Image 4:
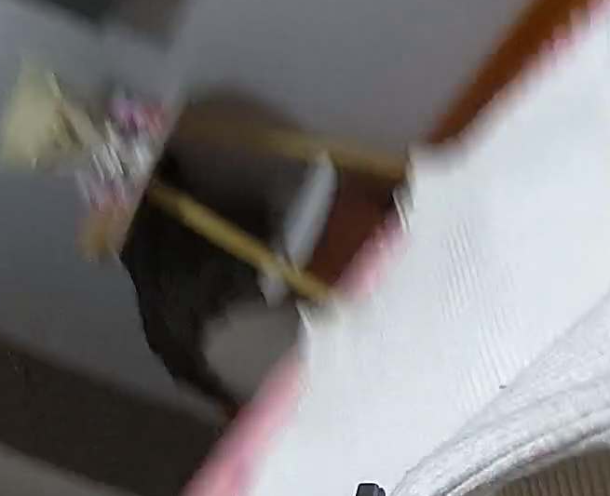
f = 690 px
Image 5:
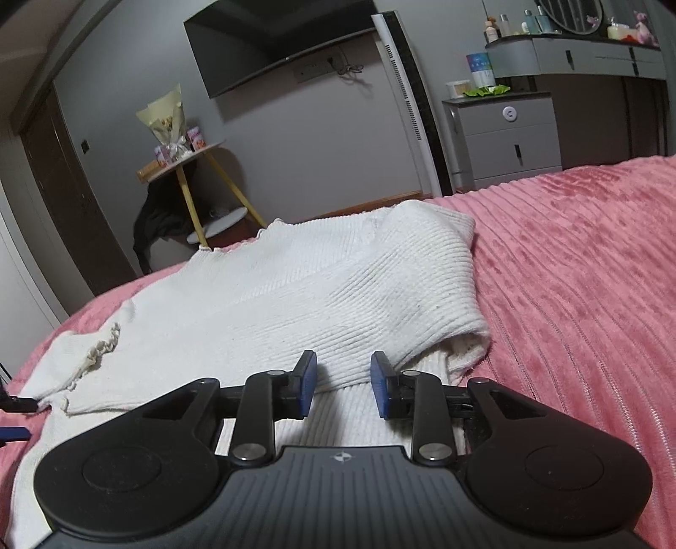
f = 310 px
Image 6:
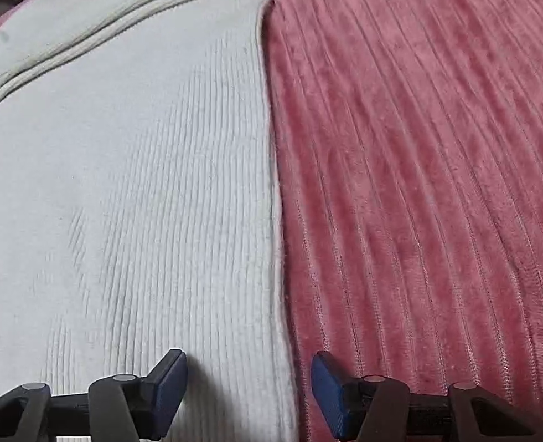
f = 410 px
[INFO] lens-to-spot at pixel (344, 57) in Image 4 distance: 1.75 m.
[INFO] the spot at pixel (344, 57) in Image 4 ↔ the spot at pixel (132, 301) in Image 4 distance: 1.15 m.
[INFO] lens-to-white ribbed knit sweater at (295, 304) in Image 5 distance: 0.21 m.
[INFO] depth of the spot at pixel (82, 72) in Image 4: 1.85 m.
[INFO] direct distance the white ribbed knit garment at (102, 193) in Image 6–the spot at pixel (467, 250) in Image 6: 0.19 m.
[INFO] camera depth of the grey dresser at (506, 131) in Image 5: 0.95 m.
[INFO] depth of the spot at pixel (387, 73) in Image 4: 1.76 m.
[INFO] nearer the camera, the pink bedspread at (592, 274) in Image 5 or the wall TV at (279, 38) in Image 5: The pink bedspread.
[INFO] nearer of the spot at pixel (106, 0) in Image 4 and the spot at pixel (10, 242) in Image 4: The spot at pixel (106, 0) in Image 4.
